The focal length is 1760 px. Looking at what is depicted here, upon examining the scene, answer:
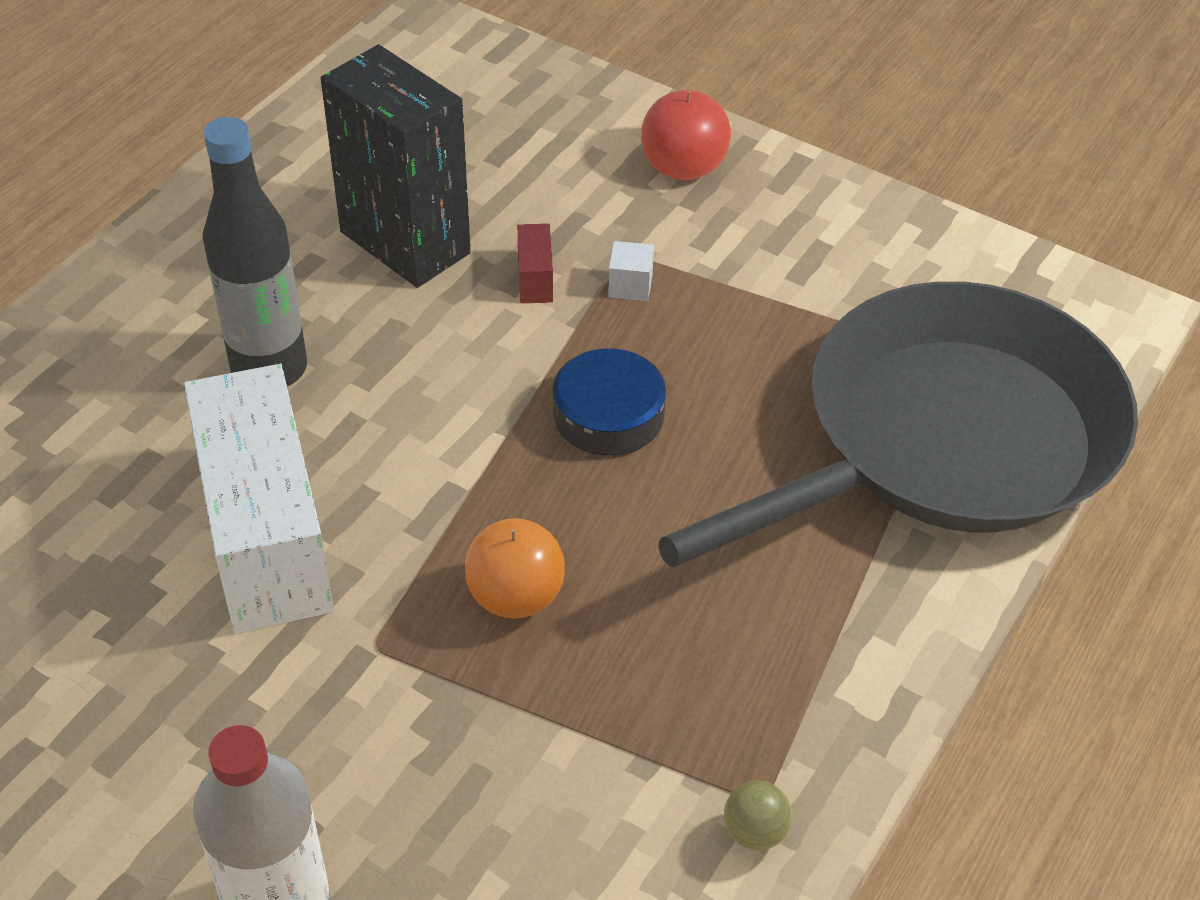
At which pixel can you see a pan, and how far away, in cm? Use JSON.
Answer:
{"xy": [953, 415], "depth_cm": 134.5}

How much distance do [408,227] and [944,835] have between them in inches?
40.61

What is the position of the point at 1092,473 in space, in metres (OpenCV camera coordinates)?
(0.362, 0.017, 1.293)

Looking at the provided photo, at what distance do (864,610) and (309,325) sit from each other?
499 mm

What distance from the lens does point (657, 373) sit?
4.352 feet

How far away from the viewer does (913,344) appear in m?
1.392

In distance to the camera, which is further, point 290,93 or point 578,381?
point 290,93

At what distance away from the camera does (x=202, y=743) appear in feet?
3.783

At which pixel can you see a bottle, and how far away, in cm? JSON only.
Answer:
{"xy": [250, 260], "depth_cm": 125.5}

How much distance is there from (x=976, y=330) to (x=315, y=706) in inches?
23.48

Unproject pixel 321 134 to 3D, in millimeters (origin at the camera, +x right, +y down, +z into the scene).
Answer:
(-247, -280, 1561)

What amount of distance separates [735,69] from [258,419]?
1.879 meters

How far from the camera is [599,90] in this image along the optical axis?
160.8cm

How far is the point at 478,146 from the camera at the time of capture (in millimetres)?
1553

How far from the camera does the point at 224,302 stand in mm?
1293

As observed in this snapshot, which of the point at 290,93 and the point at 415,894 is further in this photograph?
the point at 290,93

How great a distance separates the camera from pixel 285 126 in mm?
1567

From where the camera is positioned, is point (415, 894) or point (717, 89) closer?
point (415, 894)

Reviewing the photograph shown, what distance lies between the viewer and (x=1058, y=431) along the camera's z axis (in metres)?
1.336
